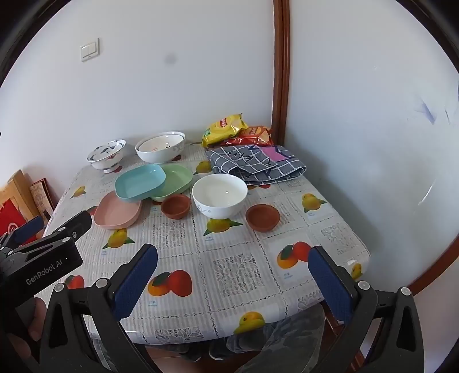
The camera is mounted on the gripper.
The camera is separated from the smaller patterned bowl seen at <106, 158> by 49.8 cm.
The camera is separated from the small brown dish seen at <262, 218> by 38.5 cm.
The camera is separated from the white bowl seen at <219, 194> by 43.0 cm.
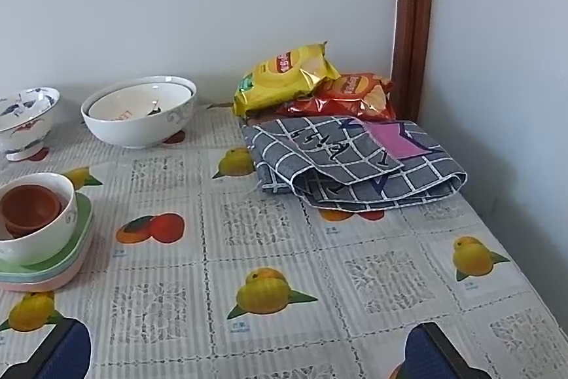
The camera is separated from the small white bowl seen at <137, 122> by 56.9 cm.
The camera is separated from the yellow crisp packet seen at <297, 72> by 62.9 cm.
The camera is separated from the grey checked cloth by 52.8 cm.
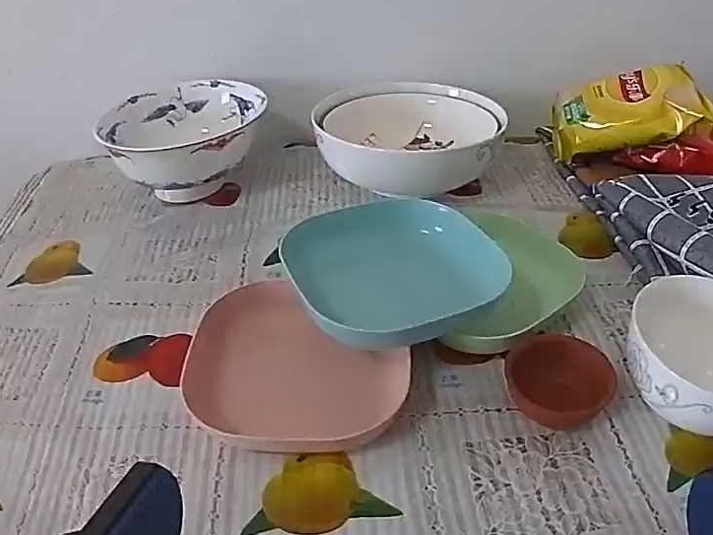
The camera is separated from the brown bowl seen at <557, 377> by 39.1 cm.
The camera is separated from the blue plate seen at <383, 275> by 43.2 cm.
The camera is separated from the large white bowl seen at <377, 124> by 65.9 cm.
